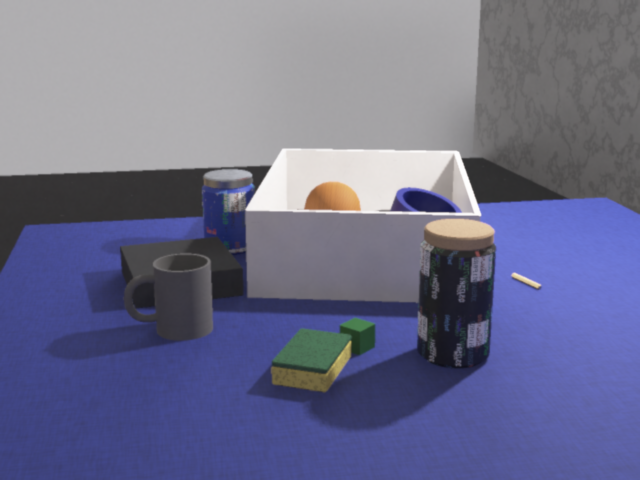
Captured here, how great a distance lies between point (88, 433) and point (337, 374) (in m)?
0.264

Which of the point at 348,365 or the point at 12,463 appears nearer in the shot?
the point at 12,463

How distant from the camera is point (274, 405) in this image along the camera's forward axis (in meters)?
0.868

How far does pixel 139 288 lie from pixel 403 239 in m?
0.343

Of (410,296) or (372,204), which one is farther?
(372,204)

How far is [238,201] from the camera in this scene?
4.254ft

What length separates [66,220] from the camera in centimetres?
457.4

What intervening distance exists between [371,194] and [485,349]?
1.951 ft

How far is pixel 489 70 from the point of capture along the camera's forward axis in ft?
19.330

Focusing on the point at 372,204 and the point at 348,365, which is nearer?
the point at 348,365

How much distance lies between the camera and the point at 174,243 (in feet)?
4.099

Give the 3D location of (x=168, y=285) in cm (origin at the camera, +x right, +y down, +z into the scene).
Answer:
(-17.5, 5.2, 100.1)

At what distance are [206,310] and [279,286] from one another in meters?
0.146

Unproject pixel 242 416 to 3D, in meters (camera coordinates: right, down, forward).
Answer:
(-0.076, 0.172, 0.847)

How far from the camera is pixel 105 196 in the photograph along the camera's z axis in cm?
505.6

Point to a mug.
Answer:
(177, 297)

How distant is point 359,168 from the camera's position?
149.2 centimetres

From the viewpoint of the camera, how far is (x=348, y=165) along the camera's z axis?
1.492 m
